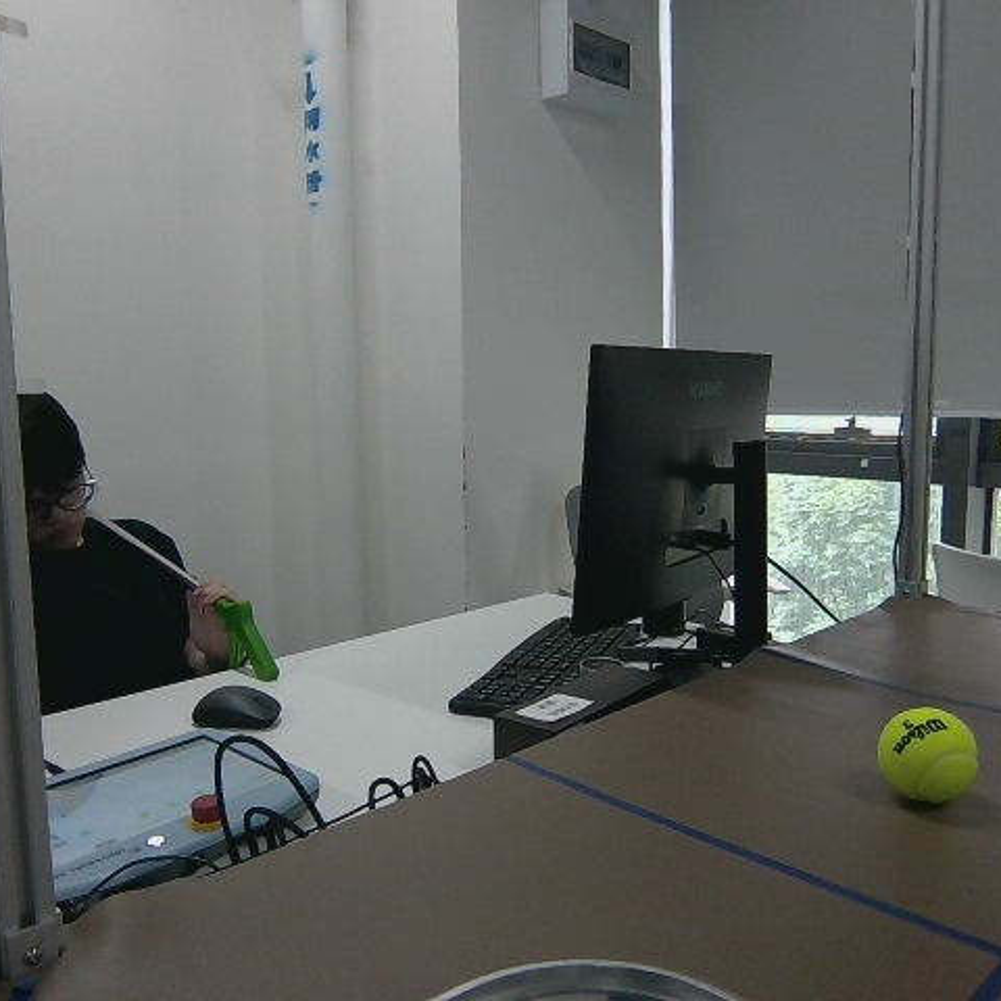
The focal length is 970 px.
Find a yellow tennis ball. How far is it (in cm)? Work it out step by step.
Position in the image: (929, 745)
Opposite edges: (928, 707), (928, 801)
Size in the image = 801 - 707 = 94 px
Physical size ≈ 6.7 cm
Distance = focal length * physical size / size in the image = 970 * 6.7 / 94 = 69.1 cm
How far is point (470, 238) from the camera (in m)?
2.41
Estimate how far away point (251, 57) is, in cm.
266.1
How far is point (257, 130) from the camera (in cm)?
268.8
